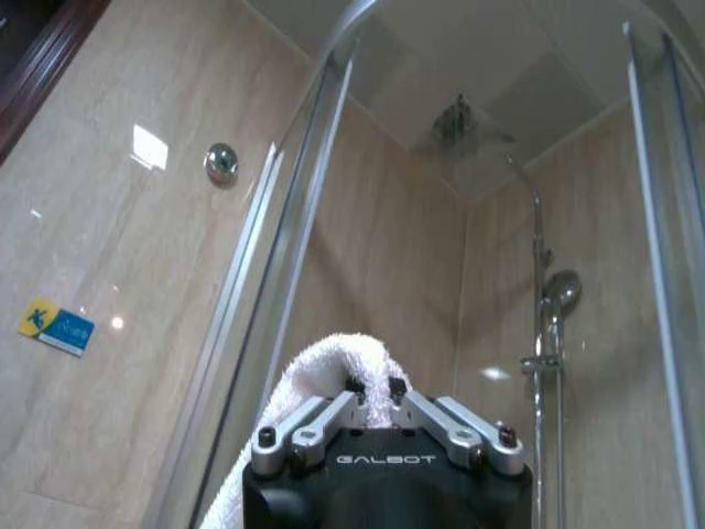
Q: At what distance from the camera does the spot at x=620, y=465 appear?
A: 78.3 centimetres.
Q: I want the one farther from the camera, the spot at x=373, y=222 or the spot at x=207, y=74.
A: The spot at x=373, y=222.
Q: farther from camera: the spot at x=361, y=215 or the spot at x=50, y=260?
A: The spot at x=361, y=215.
